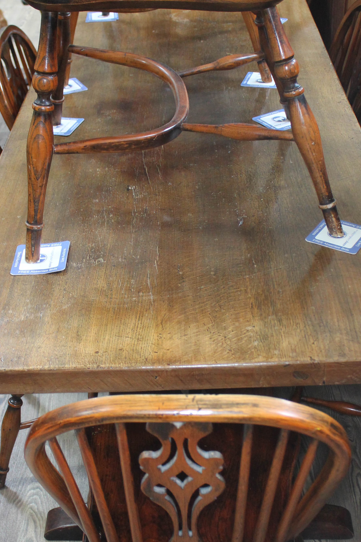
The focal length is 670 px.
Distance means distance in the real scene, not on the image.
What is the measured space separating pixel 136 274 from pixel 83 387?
0.80ft

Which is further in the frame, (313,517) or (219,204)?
(219,204)

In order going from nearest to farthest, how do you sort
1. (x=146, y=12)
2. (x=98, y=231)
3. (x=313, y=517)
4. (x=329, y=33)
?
(x=313, y=517)
(x=98, y=231)
(x=146, y=12)
(x=329, y=33)

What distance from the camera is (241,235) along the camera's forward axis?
125cm

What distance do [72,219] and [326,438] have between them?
0.74 metres

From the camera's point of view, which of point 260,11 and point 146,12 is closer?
point 260,11

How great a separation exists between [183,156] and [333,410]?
764 mm

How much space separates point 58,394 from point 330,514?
2.89 ft

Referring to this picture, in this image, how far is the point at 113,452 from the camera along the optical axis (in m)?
1.17

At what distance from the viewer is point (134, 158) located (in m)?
1.51

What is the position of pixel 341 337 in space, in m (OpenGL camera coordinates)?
(0.25, -0.10, -1.02)

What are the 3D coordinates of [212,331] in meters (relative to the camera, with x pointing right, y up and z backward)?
(0.05, -0.09, -1.03)

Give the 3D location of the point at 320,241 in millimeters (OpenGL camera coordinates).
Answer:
(255, 53, -1229)

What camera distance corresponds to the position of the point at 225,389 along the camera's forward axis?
1343mm

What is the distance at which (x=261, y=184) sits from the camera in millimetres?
1400

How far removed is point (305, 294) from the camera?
1.11 m

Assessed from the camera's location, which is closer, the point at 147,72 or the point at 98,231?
the point at 98,231

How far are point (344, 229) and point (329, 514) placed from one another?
65cm

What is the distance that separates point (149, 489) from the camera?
85cm

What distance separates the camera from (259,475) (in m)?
1.12

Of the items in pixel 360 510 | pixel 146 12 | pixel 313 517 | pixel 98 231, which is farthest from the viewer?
pixel 146 12

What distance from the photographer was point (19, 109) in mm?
1879

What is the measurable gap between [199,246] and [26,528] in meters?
0.85
